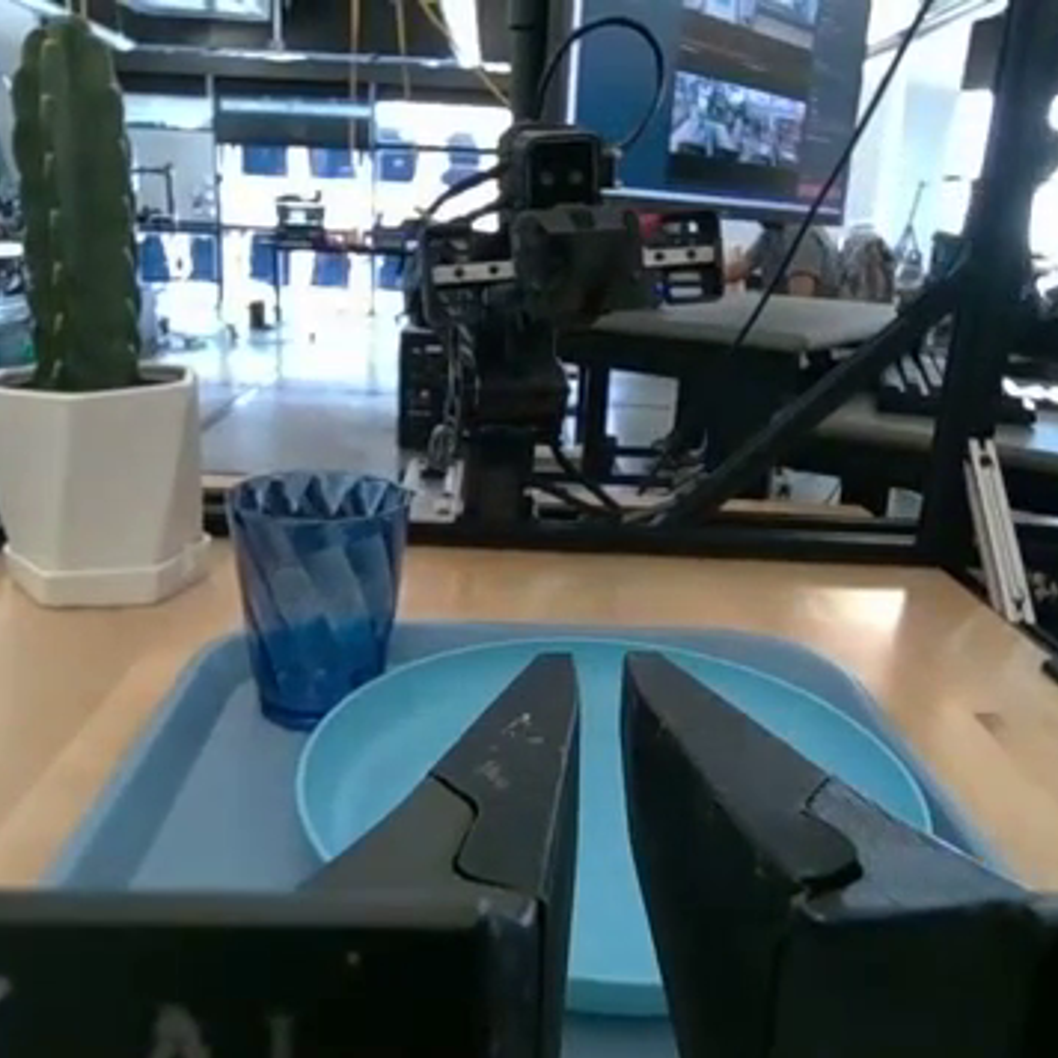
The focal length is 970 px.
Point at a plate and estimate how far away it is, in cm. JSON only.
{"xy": [399, 723], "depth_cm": 43.5}
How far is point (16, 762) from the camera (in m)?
0.44
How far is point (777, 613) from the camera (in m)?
0.67
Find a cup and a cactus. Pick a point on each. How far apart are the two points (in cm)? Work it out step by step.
Cup: pixel (307, 575), depth: about 43.2 cm
Cactus: pixel (69, 105), depth: about 55.4 cm
Difference in the image plane: about 31.6 cm
Depth difference = 55.4 - 43.2 = 12.2 cm
Distance = sqrt(difference in the image plane^2 + depth difference^2) = sqrt(31.6^2 + 12.2^2) = 33.9 cm
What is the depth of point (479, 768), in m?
0.08
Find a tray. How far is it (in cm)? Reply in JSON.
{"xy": [188, 827], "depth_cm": 39.0}
